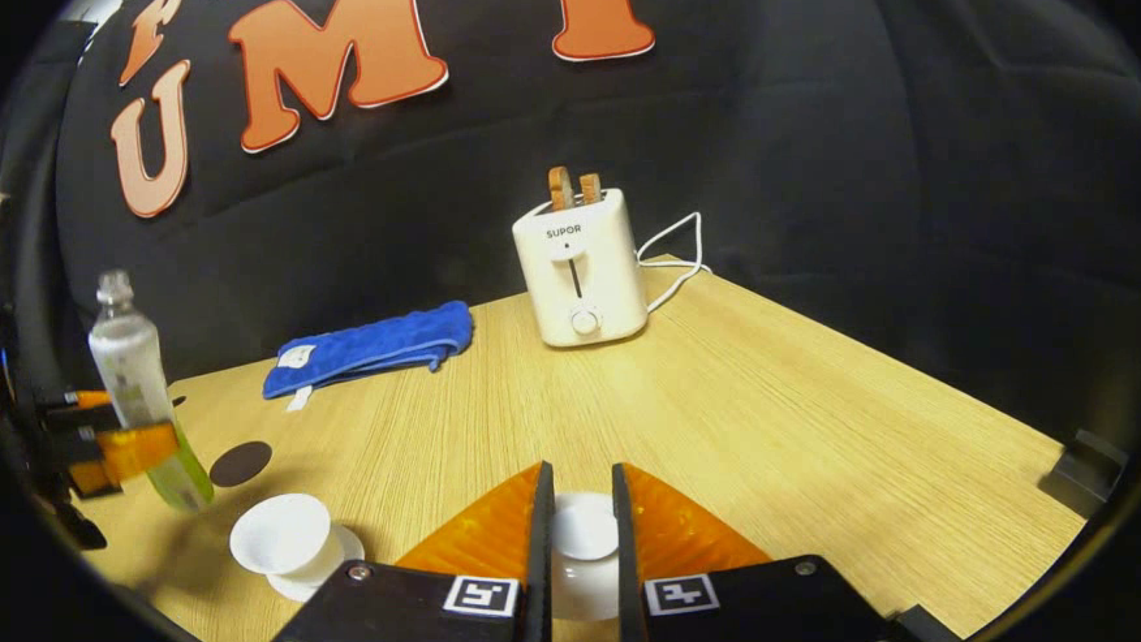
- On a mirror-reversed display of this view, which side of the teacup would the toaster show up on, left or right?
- left
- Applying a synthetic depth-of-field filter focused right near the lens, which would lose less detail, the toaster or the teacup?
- the teacup
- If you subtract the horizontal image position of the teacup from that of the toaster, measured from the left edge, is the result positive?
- yes
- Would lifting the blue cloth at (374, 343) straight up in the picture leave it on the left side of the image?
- yes
